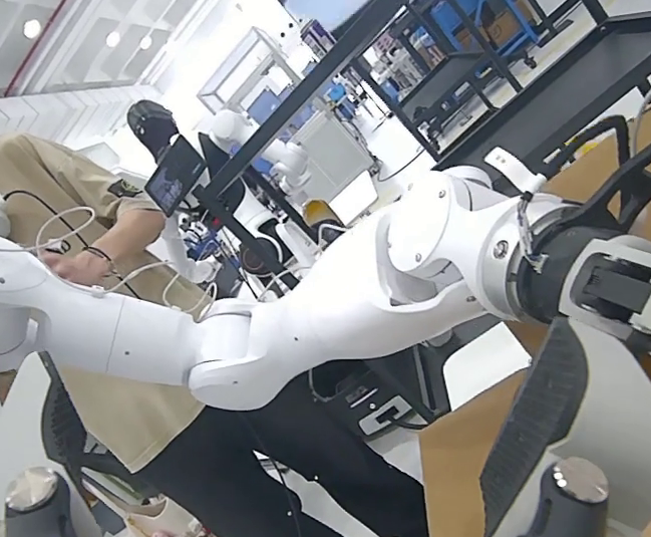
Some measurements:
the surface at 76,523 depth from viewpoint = 7.4 cm.
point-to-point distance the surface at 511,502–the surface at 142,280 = 99.7 cm.
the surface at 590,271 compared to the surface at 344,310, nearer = The surface at 590,271.
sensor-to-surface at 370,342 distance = 41.0 cm.
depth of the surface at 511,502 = 7.9 cm.
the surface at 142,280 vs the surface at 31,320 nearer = The surface at 31,320.
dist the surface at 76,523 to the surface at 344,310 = 34.1 cm.
